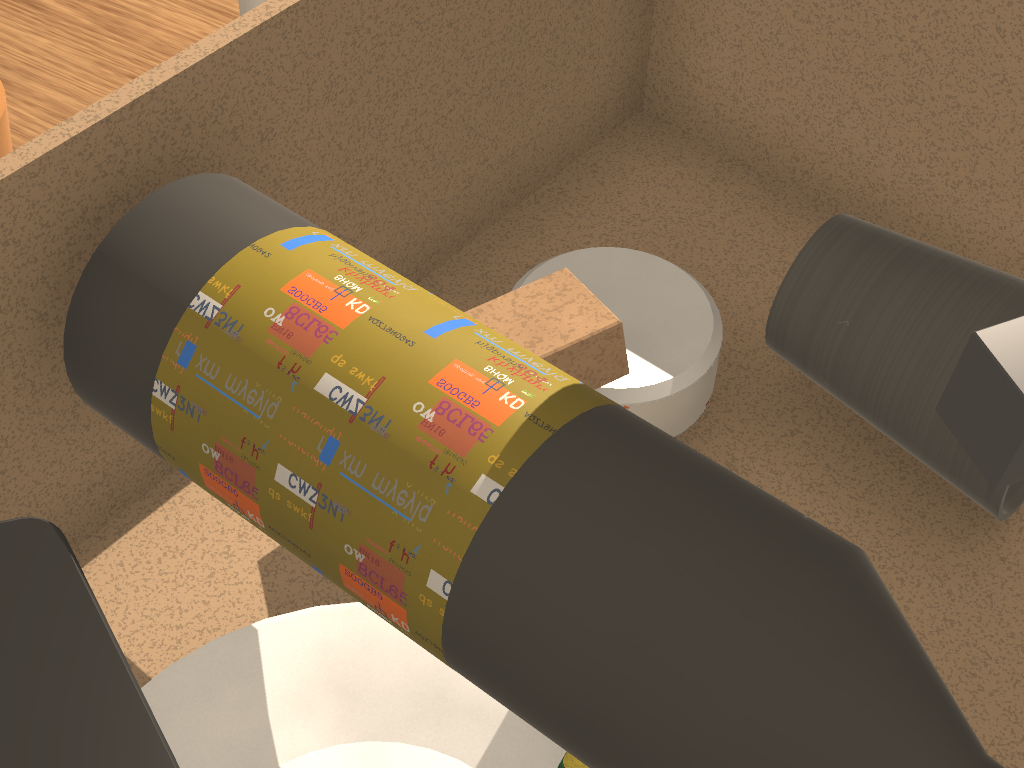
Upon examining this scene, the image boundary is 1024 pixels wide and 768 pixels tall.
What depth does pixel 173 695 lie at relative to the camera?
1.710 ft

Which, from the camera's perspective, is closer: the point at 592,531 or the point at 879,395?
the point at 592,531

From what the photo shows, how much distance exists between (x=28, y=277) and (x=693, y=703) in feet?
0.80

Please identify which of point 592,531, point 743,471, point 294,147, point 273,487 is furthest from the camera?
point 743,471

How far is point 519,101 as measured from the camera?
673 mm

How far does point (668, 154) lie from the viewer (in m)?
0.74

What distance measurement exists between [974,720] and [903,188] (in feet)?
0.80

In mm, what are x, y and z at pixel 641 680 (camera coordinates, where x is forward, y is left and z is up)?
(395, -32, -72)

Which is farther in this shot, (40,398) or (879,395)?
(879,395)

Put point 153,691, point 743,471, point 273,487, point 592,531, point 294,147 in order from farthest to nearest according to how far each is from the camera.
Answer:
point 743,471
point 294,147
point 153,691
point 273,487
point 592,531

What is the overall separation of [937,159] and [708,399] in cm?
14.5

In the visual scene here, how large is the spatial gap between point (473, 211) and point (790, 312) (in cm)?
15.6

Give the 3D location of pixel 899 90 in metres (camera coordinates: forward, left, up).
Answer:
(0.662, -0.158, 0.120)

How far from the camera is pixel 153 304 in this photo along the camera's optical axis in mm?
473

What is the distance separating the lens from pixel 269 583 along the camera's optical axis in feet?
1.89

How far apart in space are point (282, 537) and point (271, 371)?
0.05 m

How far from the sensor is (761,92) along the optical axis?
712mm

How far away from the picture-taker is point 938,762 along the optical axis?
388 mm

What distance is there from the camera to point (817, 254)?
0.60 meters

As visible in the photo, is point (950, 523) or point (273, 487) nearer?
point (273, 487)

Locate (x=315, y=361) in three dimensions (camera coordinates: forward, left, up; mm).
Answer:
(449, 54, 6)

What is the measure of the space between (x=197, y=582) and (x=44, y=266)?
13.6 centimetres

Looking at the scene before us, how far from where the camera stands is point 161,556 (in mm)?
582
